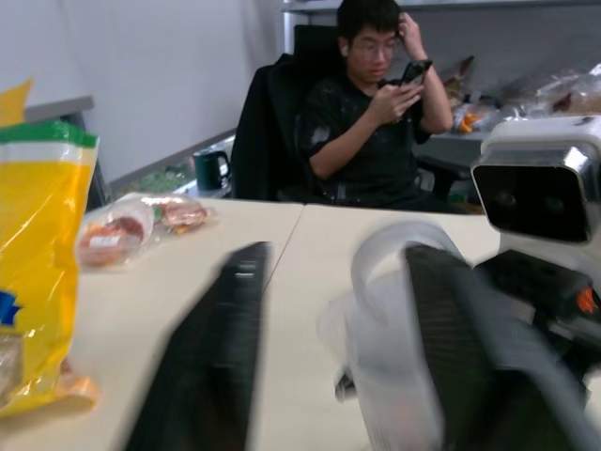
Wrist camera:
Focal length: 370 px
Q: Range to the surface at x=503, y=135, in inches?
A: Roughly 6.1 in.
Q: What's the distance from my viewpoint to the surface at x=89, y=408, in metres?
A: Maybe 0.322 m.
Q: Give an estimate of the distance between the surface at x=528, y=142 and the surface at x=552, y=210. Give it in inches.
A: That's roughly 1.1 in.
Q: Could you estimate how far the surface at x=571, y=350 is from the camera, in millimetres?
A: Close to 137 mm.
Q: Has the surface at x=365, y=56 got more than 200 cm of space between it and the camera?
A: No.
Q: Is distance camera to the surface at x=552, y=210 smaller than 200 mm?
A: Yes.
